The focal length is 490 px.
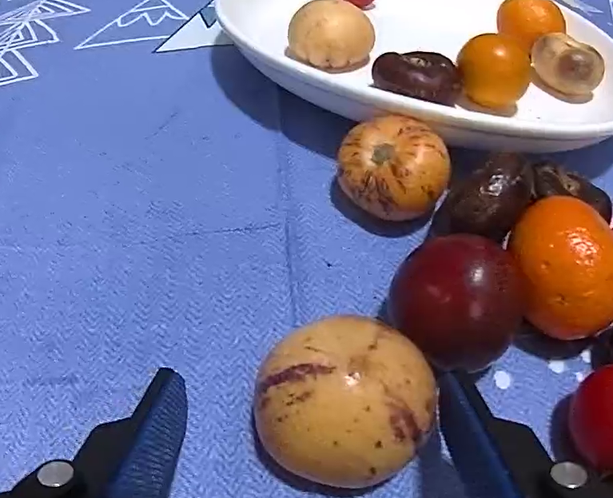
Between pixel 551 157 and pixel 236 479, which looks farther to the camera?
pixel 551 157

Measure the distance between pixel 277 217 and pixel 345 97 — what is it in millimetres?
53

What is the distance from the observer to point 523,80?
212 mm

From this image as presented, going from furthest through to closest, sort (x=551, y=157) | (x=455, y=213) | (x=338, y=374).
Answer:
(x=551, y=157) > (x=455, y=213) > (x=338, y=374)

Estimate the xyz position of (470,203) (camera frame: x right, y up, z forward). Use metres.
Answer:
(0.051, 0.014, 0.148)

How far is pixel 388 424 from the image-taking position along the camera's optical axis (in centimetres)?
10.1

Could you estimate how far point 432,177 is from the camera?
0.16 m

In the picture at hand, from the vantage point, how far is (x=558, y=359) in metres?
0.15

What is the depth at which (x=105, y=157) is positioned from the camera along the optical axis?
0.20 meters

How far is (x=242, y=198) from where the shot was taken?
188mm

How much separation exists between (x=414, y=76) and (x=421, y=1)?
0.560ft

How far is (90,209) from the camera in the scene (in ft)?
0.60

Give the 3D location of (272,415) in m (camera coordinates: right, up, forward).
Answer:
(-0.008, -0.037, 0.106)

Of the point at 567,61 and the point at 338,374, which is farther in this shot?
the point at 567,61

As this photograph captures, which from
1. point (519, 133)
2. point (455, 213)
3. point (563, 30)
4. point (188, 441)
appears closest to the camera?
point (188, 441)

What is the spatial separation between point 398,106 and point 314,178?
0.151 feet

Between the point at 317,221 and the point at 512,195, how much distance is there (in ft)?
0.23

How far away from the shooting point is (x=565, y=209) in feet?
0.45

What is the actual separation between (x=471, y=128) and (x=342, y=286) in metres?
0.08

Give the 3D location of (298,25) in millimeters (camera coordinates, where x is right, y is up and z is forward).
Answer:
(-4, 115, 234)

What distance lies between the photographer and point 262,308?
155 mm

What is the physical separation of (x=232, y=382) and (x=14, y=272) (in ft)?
0.31

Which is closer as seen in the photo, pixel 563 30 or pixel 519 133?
pixel 519 133
